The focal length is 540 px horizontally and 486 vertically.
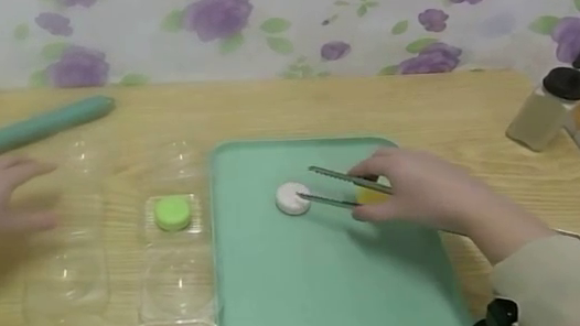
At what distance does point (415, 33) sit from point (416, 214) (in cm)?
31.8

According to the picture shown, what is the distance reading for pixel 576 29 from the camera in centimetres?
68.1

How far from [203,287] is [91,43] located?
34.4 centimetres

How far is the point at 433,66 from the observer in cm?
75.1

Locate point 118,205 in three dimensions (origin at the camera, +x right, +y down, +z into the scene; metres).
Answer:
(-0.179, 0.049, 0.557)

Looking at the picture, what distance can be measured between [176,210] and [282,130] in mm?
181

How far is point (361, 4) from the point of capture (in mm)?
639

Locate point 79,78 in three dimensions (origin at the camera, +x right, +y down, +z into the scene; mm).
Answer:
(-269, -119, 657)

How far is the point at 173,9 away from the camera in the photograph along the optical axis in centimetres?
59.8

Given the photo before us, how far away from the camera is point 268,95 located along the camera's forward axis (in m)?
0.706

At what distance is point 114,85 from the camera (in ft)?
2.214

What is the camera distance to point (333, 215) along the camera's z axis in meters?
0.582

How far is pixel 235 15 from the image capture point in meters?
0.622

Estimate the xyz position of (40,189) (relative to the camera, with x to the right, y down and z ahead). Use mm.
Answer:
(-260, 32, 543)

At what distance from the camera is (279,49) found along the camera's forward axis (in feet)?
2.233

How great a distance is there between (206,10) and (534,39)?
422 millimetres
